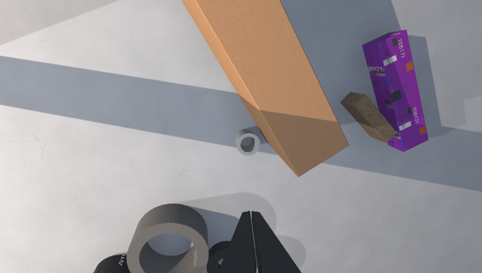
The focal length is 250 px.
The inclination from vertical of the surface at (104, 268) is 0 deg.
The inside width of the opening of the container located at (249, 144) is 2.1 cm.
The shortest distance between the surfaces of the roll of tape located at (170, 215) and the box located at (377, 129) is 26.7 cm.
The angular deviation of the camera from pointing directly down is 18 deg.
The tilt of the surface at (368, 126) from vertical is 1 deg.
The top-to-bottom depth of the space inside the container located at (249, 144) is 2.3 cm.
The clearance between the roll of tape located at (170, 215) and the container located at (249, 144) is 11.7 cm.
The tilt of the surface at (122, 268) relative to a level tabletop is 90 deg.
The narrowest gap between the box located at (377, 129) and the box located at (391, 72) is 0.5 cm.
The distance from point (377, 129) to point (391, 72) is 7.7 cm.
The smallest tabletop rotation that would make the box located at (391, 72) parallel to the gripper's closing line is 65 deg.
